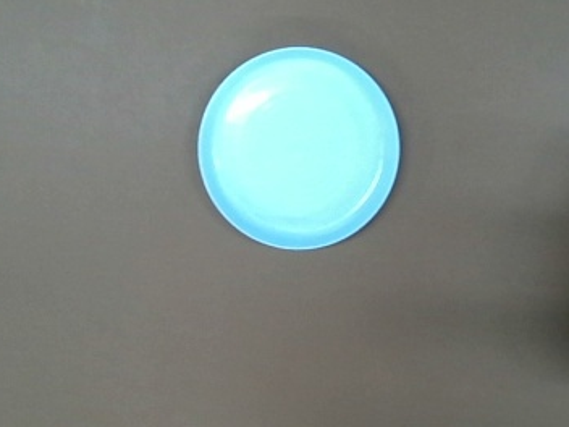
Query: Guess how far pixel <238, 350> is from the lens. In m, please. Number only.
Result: 0.627
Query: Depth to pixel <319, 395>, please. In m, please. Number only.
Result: 0.626
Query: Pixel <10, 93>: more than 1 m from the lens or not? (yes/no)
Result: no
